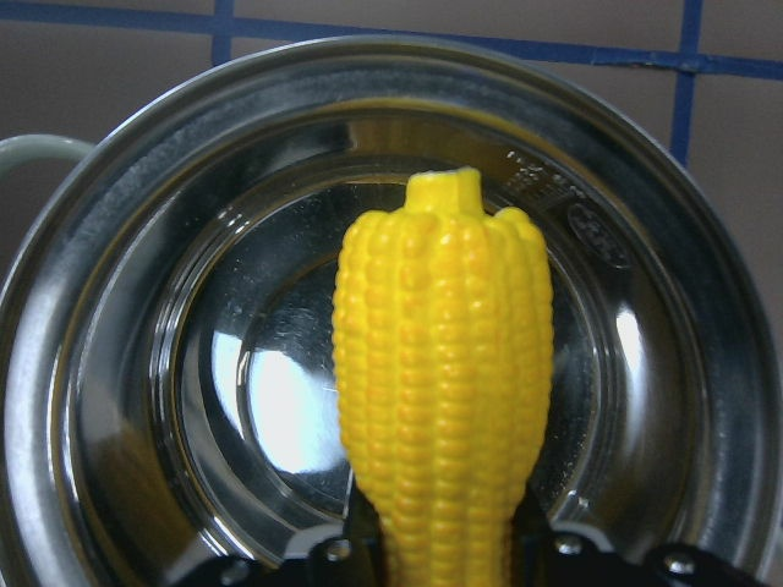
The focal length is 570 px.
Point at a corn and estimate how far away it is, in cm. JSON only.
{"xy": [442, 318], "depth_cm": 12.5}
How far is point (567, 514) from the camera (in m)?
0.233
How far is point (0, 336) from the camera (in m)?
0.162
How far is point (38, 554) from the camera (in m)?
0.167
